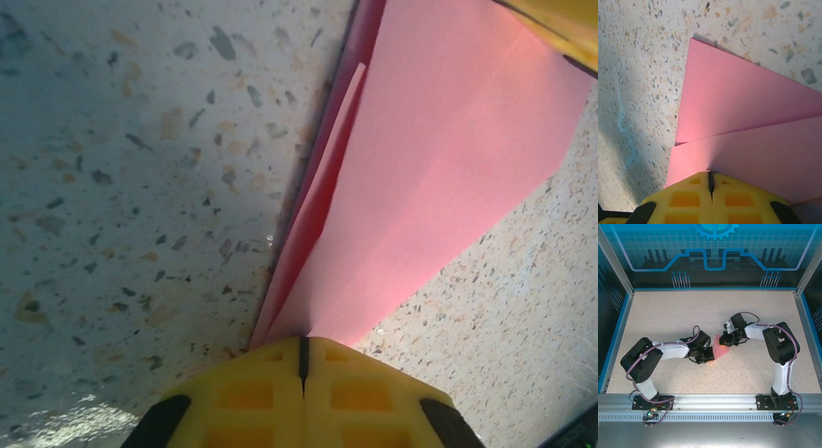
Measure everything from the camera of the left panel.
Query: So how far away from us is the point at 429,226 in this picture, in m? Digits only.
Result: 0.103
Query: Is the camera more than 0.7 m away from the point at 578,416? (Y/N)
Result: N
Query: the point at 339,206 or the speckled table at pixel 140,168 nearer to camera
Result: speckled table at pixel 140,168
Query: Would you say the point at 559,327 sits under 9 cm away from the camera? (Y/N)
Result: N
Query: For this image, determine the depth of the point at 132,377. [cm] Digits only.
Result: 7.2
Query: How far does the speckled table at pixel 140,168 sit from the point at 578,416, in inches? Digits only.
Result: 17.2
